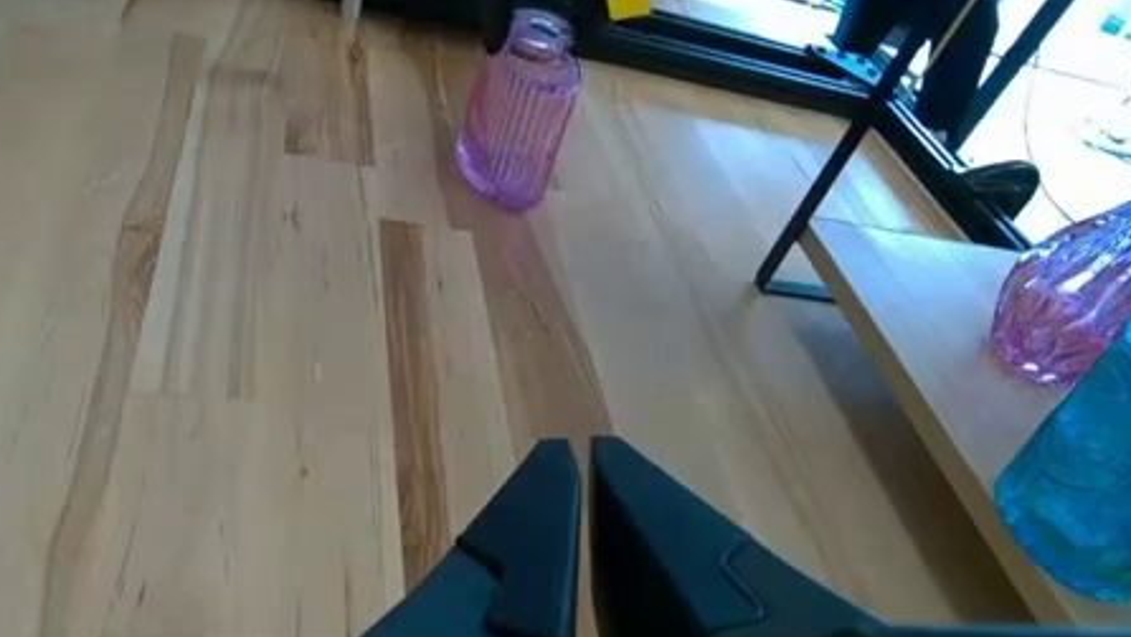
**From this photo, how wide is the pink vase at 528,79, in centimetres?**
The pink vase at 528,79 measures 4.8 cm across.

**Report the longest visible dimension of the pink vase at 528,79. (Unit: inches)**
The span of the pink vase at 528,79 along its longest direction is 3.6 in.

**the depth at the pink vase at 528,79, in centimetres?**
Measured from the camera, the pink vase at 528,79 is 38.4 cm away.

